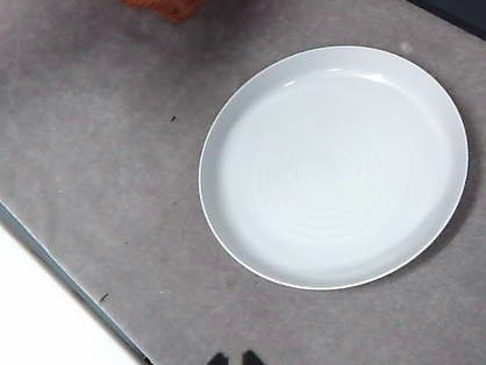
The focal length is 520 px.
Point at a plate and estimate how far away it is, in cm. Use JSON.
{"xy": [335, 157], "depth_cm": 38.0}
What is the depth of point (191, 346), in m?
0.373
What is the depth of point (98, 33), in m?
0.489
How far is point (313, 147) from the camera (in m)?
0.388
